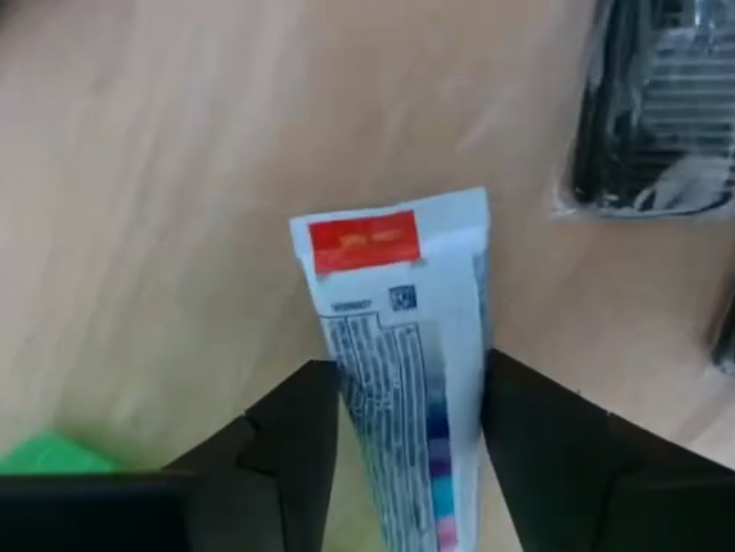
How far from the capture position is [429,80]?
0.265ft

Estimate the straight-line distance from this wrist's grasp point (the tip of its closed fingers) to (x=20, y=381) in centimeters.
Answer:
9.0

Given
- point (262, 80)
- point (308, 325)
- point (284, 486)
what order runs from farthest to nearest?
point (308, 325), point (262, 80), point (284, 486)

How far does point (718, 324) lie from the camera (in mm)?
98

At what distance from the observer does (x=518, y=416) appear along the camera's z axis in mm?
84

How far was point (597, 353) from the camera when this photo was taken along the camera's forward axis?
10.3cm

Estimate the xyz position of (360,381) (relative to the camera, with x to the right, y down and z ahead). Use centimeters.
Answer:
(-0.1, 2.0, 9.4)

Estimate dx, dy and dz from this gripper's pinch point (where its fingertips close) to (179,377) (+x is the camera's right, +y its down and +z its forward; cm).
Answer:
(-5.1, 0.2, 0.1)

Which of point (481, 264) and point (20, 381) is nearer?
point (481, 264)

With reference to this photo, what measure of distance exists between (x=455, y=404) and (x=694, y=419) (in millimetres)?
58

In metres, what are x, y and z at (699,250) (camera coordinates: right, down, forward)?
(0.061, -0.005, 0.092)

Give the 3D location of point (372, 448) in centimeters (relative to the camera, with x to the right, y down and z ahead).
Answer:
(0.1, 3.5, 9.9)

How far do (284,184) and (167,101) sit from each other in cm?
2.4

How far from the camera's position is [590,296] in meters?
0.097

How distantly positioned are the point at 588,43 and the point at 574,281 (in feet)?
0.137

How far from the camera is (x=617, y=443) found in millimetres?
66

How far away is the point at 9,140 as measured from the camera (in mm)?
88

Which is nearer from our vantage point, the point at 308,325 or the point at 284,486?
the point at 284,486

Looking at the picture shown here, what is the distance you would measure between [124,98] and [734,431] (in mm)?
142

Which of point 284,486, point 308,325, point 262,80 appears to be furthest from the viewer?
point 308,325

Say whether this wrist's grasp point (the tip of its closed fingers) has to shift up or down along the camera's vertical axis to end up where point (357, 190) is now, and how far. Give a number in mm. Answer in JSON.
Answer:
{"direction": "up", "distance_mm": 36}

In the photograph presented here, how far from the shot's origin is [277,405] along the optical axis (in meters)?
0.078

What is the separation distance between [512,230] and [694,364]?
50mm

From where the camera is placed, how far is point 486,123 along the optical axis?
0.274 ft

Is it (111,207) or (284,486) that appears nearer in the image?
(284,486)

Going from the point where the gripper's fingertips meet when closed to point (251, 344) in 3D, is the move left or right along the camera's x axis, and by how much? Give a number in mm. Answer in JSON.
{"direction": "left", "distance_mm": 33}
